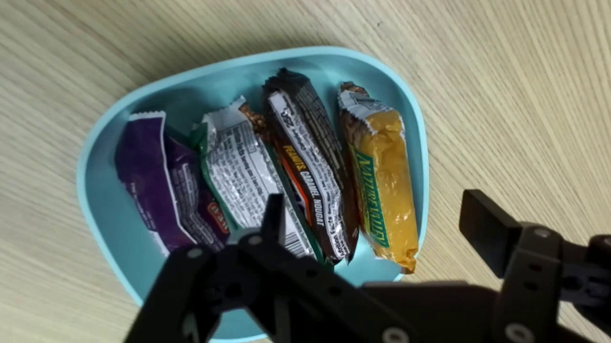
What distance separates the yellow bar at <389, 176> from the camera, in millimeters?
186 mm.
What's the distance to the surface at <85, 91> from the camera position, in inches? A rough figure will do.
7 in.
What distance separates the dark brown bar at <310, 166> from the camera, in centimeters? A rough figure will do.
18 cm.
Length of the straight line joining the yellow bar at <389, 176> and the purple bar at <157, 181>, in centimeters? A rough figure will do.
12 cm.
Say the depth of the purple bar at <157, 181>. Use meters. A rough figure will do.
0.17 m.
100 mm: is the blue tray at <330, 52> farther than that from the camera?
Yes.
